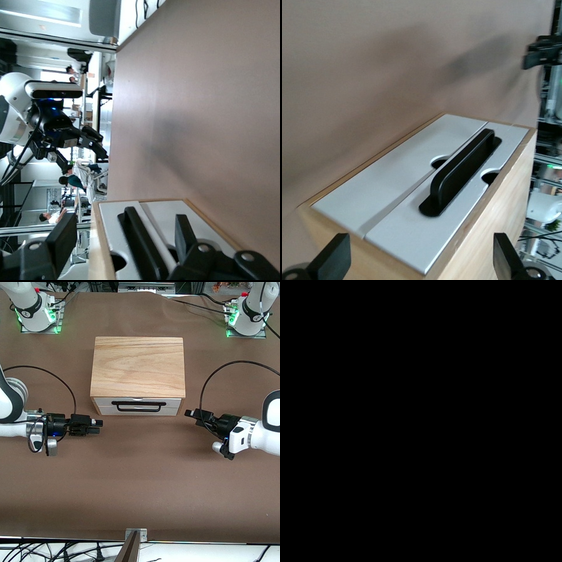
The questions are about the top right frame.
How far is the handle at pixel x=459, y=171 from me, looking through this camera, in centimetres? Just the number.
32.3
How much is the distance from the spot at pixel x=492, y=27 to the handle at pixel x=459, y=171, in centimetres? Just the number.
53.5
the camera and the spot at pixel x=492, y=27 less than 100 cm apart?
yes
